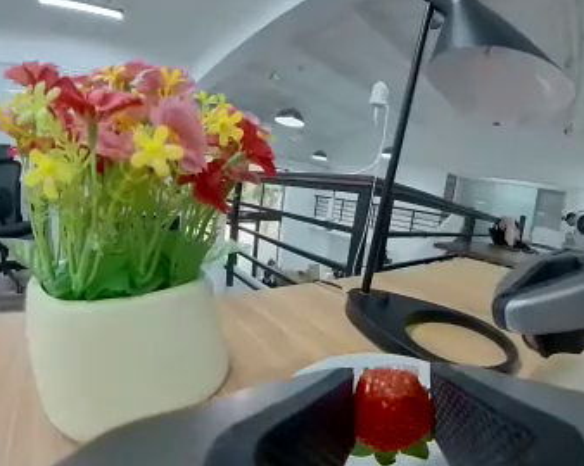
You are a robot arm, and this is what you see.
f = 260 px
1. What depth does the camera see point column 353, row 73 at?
Approx. 4622 millimeters.
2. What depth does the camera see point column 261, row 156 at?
Approx. 129 millimeters.
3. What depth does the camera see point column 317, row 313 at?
Approx. 303 millimeters.
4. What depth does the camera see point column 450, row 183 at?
Approx. 5868 millimeters.
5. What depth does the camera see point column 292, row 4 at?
Approx. 1513 millimeters.
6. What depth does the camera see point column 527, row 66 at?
Approx. 134 millimeters.
